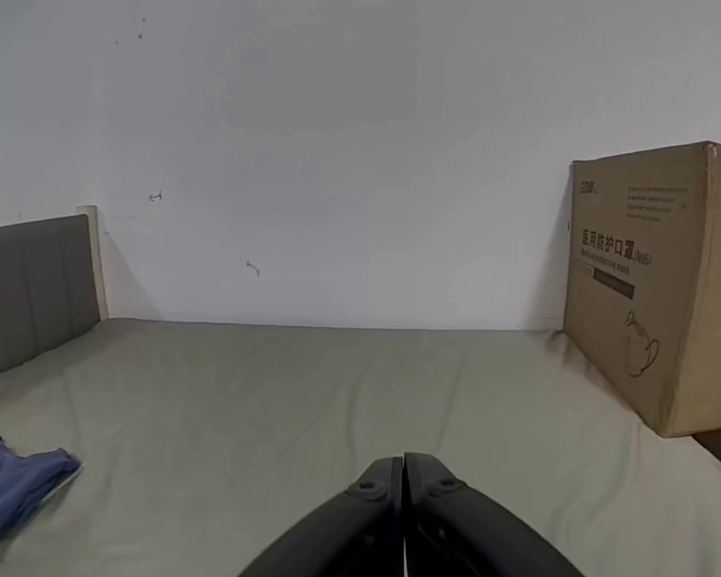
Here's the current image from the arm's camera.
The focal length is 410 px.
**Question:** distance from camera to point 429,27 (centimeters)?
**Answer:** around 97.3 centimeters

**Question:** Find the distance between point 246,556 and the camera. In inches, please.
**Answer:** around 15.3 inches

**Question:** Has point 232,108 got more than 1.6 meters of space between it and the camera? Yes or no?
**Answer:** no

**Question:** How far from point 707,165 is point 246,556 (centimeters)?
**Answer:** around 79.5 centimeters

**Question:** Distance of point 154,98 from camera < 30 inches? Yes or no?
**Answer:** no

